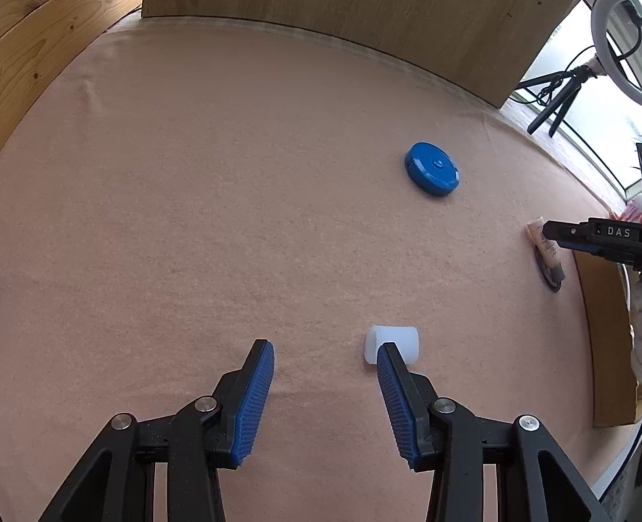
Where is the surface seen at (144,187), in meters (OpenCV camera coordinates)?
(-0.108, -0.045, 0.153)

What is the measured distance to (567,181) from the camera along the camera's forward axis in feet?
1.212

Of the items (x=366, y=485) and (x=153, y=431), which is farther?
(x=366, y=485)

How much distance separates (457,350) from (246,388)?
14.7 centimetres

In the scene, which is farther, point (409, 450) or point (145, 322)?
point (145, 322)

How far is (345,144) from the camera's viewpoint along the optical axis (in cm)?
21.3

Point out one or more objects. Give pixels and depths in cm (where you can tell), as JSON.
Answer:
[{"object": "blue round disc", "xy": [432, 168], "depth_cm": 21.6}, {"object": "small white cylinder", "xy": [402, 336]}, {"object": "tube", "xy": [544, 248], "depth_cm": 23.5}]

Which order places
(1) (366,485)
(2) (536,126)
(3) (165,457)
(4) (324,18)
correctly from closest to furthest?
1. (3) (165,457)
2. (1) (366,485)
3. (4) (324,18)
4. (2) (536,126)

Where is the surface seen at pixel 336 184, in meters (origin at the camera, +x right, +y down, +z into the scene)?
(0.010, -0.051, 0.194)

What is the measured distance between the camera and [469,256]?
0.209 meters

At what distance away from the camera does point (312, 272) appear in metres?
0.165

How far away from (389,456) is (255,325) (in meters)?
0.105

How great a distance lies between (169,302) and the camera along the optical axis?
13.5 cm

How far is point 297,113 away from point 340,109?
0.043 metres

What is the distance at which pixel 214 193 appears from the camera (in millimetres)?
165

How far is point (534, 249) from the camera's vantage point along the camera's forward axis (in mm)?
247

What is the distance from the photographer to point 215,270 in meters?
0.149
